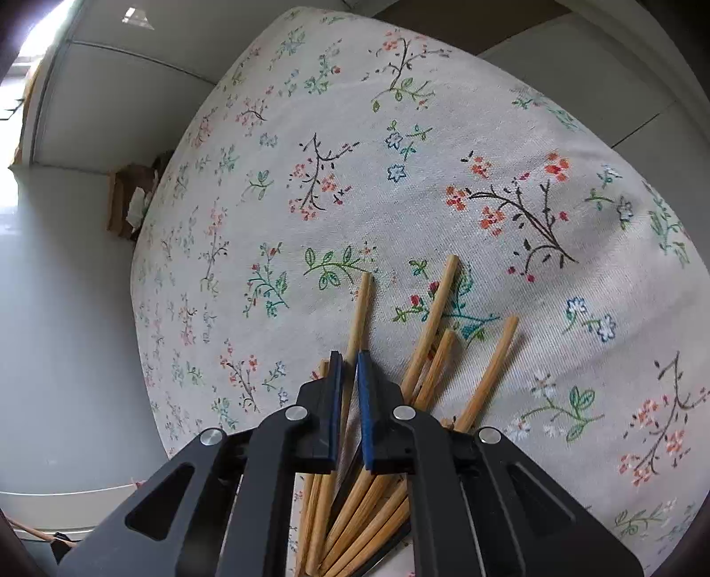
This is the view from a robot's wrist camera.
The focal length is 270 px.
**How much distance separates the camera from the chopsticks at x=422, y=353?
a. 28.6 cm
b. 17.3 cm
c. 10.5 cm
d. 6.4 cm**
c. 10.5 cm

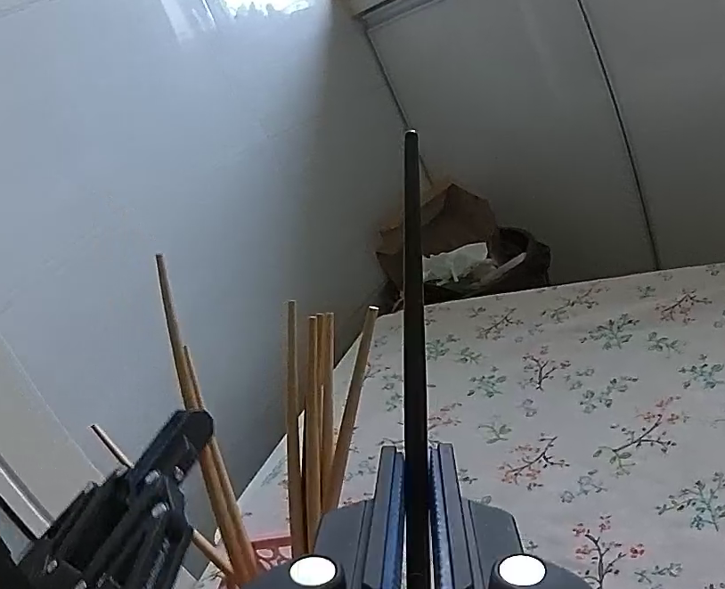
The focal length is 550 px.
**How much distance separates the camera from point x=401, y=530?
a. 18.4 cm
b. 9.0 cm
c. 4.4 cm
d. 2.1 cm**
b. 9.0 cm

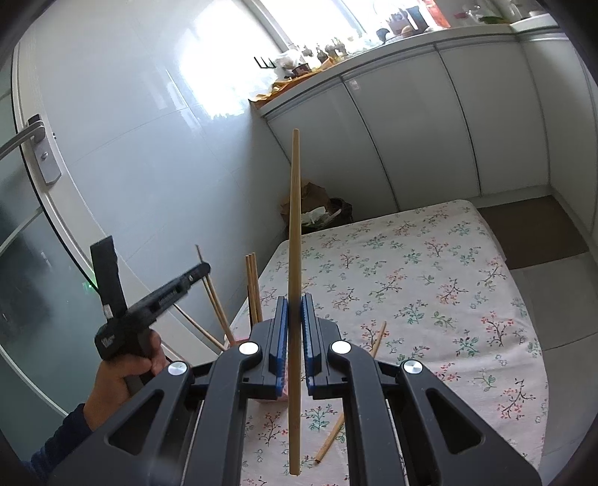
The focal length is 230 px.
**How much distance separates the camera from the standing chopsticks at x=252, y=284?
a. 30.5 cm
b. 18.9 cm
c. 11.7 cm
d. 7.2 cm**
a. 30.5 cm

